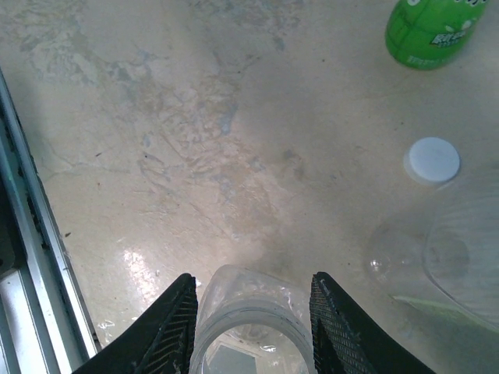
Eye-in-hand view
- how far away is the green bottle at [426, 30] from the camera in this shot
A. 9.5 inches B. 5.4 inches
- A
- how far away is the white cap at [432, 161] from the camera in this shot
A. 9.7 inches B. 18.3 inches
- A
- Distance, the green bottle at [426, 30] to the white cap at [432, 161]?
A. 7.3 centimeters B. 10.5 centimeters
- B
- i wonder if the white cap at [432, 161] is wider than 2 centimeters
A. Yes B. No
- A
